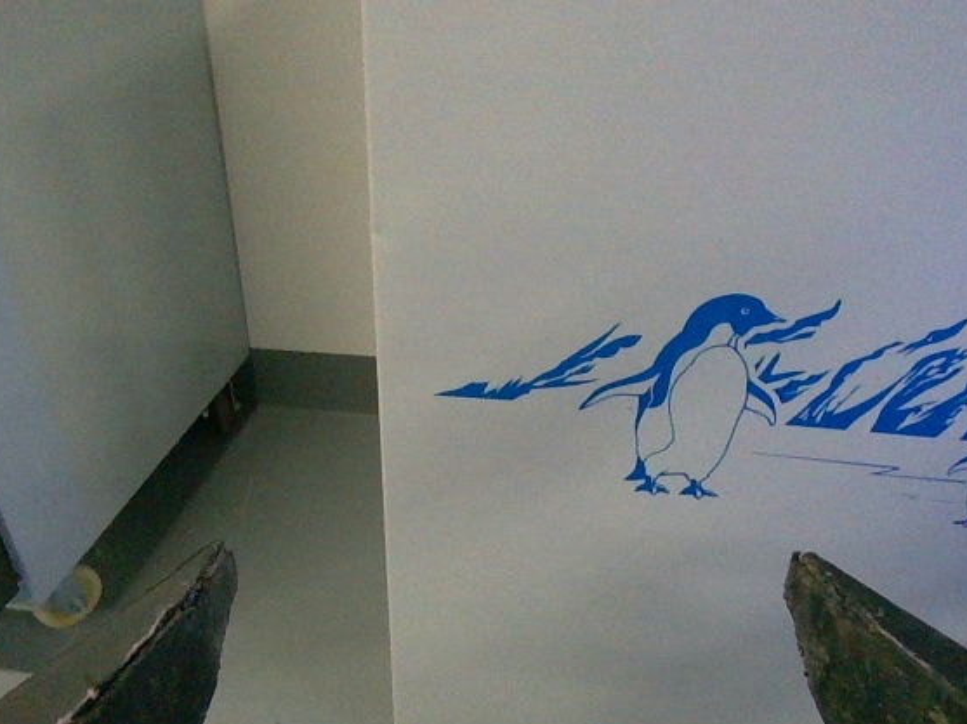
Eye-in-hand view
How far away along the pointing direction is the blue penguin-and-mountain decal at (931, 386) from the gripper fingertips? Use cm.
23.2 cm

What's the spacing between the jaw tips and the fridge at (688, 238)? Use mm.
279 mm

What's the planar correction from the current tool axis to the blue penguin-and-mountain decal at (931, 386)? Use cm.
right 23.6 cm and down 8.6 cm

